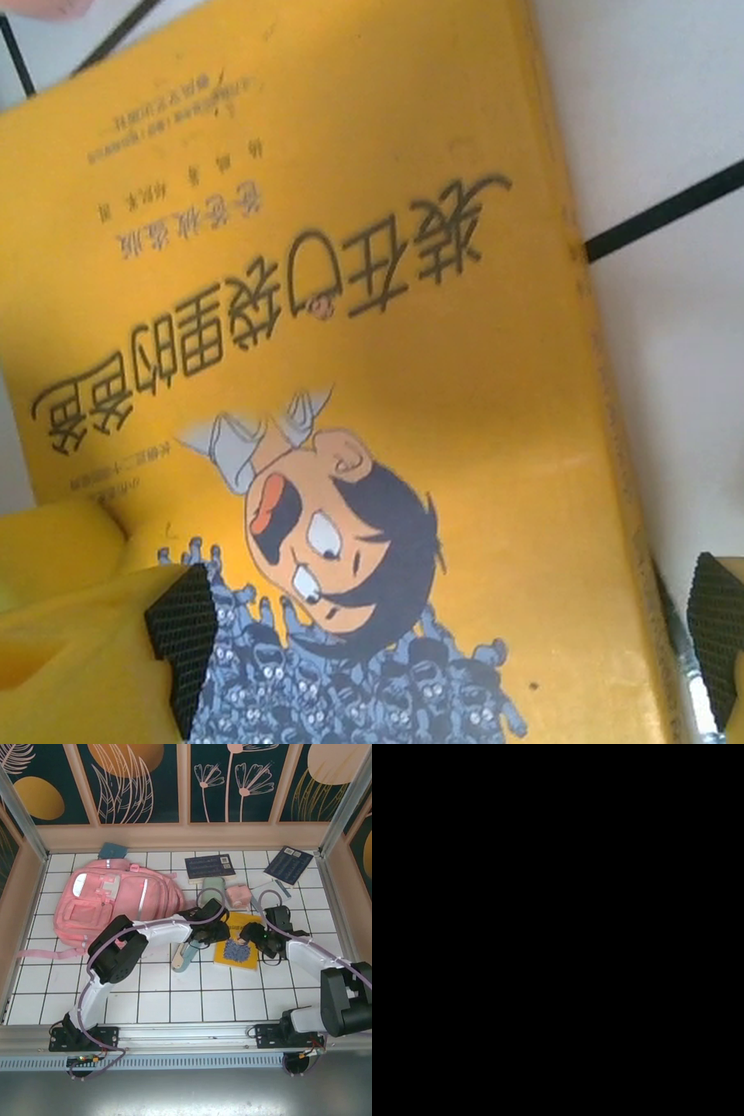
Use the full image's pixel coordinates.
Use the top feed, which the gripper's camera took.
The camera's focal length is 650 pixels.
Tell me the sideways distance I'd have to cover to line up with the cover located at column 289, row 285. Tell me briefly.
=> Looks like 3.1 centimeters left.
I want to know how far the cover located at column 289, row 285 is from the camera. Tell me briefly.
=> Estimated at 12.6 centimeters.
